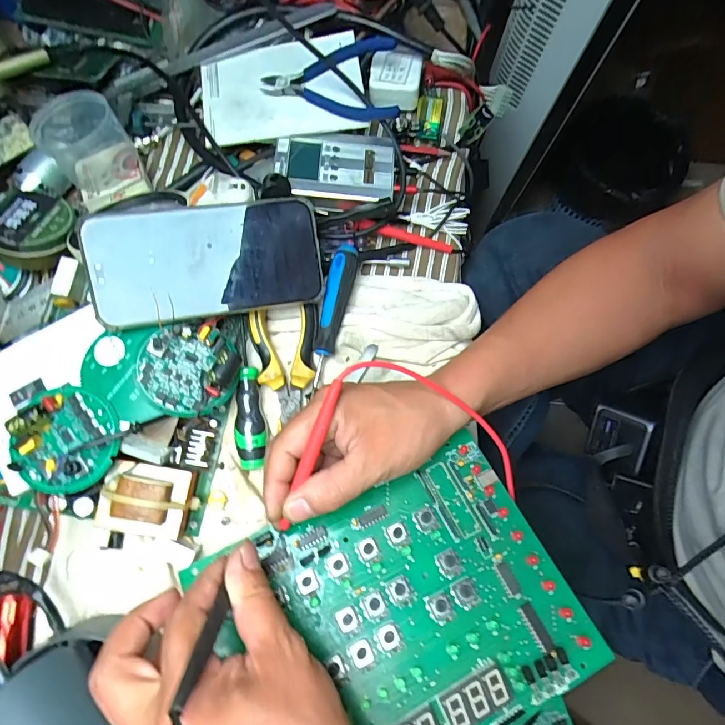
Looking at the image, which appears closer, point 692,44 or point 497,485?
point 497,485

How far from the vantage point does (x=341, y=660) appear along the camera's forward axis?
25.7 centimetres

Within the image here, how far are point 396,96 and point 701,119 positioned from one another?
0.928 metres

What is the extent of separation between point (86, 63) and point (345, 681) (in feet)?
1.695

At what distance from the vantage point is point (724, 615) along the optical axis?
0.329 metres

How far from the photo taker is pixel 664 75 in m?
1.063

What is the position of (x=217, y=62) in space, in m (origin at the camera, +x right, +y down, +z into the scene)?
(-0.125, -0.258, 0.377)

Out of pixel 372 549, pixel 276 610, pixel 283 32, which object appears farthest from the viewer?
pixel 283 32

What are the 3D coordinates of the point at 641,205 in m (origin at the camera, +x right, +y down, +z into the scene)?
(0.595, -0.336, 0.935)

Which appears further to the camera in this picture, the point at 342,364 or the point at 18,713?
the point at 342,364

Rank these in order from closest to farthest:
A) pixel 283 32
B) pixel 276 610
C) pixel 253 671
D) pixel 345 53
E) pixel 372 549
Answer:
pixel 253 671 → pixel 276 610 → pixel 372 549 → pixel 283 32 → pixel 345 53

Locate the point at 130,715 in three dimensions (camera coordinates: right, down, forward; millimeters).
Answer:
(-103, 158, 196)

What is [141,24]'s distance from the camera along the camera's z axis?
1.231ft

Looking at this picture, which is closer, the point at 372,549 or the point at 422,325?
the point at 372,549

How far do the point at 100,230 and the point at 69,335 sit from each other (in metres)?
0.080

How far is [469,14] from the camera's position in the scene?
0.508m

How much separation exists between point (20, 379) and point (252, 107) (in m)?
0.278

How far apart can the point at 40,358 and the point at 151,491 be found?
0.405ft

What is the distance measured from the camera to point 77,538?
1.076ft

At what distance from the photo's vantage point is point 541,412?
43.3 cm

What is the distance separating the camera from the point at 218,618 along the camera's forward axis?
0.728ft

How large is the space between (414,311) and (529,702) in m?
0.267

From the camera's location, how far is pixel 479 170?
74.4cm
